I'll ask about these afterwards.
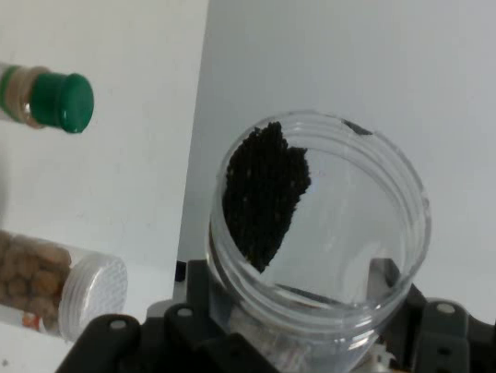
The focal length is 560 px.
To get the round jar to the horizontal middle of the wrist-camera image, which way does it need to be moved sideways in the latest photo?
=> right
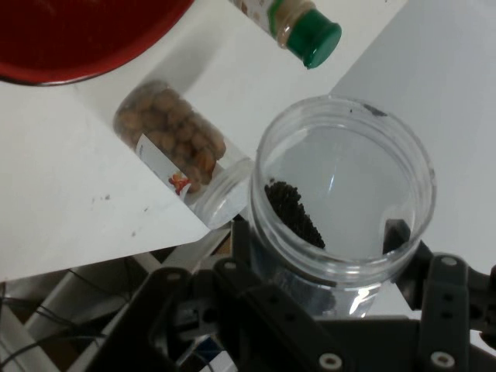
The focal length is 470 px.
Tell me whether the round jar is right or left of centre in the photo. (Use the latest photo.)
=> right
